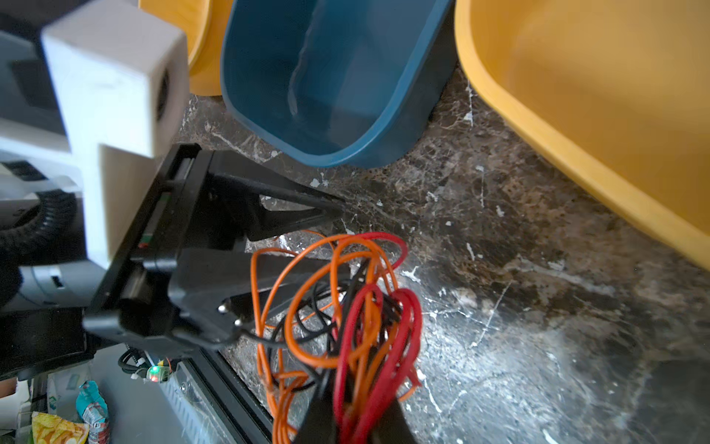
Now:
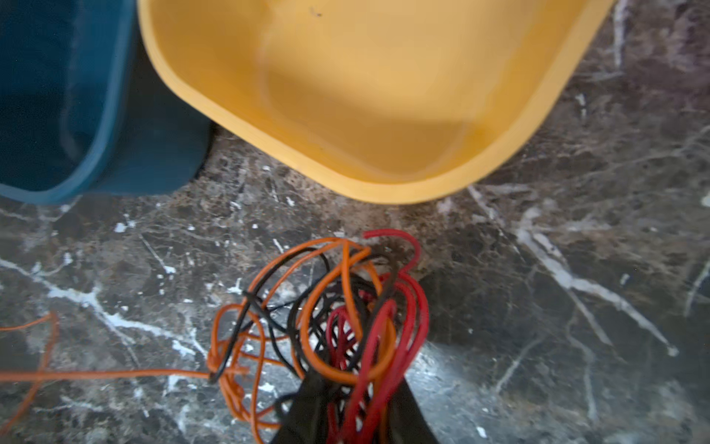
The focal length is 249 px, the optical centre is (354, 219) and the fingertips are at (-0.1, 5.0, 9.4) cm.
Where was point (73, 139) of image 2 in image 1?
[295, 99]
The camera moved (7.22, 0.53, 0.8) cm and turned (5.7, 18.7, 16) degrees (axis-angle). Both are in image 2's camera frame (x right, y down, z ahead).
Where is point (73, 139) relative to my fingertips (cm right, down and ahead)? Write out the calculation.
In image 1: (295, 99)
Lens distortion: small
Without the rotation = (295, 99) rotated by (-5.7, -18.7, -16) degrees = (170, 146)
Parallax in x = 170 - 73 = 97 px
Pixels from centre = 170 - 354 = -184 px
Depth = (focal length * move right - pixels from centre * move ahead) / parallax = (249 * 7.22 - (-184) * 0.8) / 97 = (1797.78 - (-147.2)) / 97 = 1944.98 / 97 = 20.1 cm
Right of the camera ≈ -22.9 cm
Down from the camera ≈ -6.1 cm
Offset = (right, down, depth) - fingertips = (-22.9, -6.1, 20.1) - (-0.1, 5.0, 9.4) = (-22.8, -11.1, 10.7) cm
Between the fingers? no
